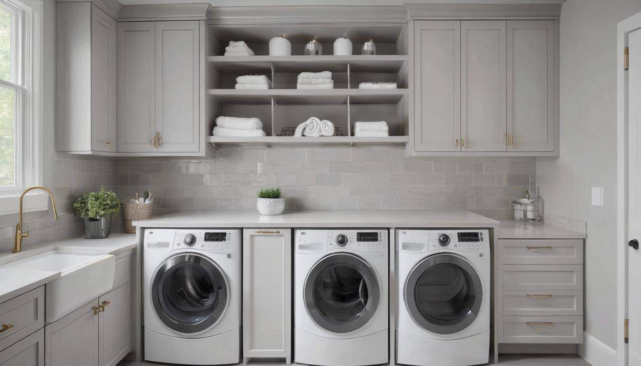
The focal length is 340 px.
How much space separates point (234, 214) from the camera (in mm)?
2639

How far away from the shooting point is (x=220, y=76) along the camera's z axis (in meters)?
2.95

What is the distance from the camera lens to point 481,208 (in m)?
2.99

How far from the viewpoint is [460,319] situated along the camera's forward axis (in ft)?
7.33

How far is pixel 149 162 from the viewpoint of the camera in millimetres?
2994

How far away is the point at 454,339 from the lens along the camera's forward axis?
2.24 m

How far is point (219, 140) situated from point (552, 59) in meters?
2.59

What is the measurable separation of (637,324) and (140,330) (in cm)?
308

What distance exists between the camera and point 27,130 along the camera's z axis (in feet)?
7.08

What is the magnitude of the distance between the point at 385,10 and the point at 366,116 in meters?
0.84

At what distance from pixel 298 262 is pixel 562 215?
79.3 inches

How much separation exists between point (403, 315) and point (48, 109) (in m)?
2.74

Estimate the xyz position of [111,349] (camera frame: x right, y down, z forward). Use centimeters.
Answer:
(-130, 103, 211)

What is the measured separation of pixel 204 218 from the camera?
2.46 metres

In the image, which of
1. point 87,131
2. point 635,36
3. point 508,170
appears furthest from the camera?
point 508,170

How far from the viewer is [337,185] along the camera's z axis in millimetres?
2998

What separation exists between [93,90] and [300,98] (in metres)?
1.46

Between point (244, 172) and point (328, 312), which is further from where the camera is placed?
point (244, 172)

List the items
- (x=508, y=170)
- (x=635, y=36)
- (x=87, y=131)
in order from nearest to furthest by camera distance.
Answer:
(x=635, y=36), (x=87, y=131), (x=508, y=170)

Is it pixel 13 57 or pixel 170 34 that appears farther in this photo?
pixel 170 34

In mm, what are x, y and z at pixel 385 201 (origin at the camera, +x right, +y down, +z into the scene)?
(574, 166, 3000)

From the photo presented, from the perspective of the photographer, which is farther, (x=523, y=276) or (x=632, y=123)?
(x=523, y=276)

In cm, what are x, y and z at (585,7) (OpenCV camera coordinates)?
(179, -118, 229)
